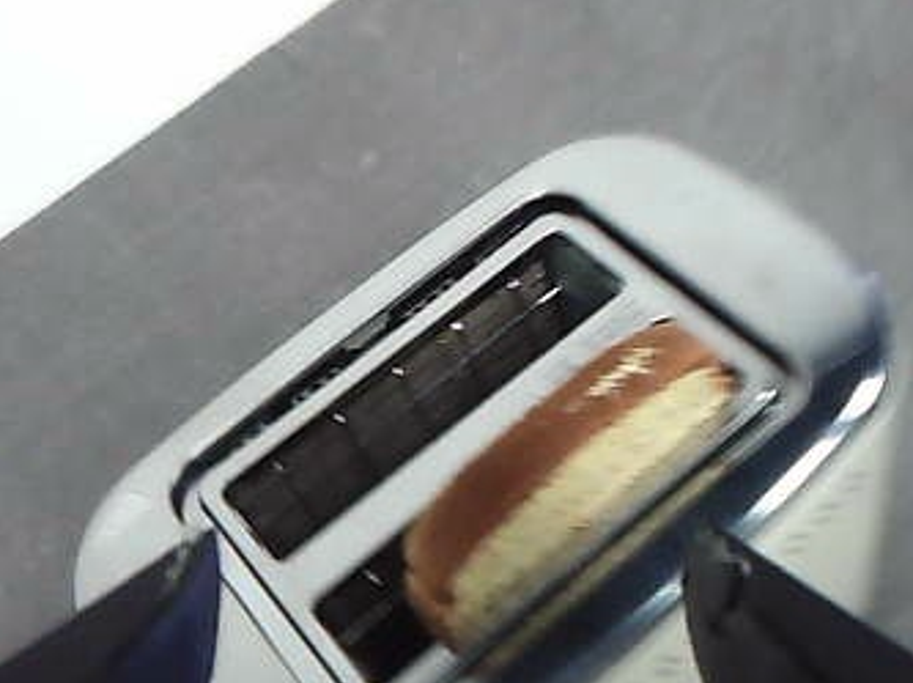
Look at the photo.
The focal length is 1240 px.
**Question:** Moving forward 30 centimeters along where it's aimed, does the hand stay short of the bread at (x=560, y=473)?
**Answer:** No

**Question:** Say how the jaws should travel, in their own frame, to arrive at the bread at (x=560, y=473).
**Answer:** Right by 2.6 centimeters, then down by 7.5 centimeters, then forward by 16.6 centimeters

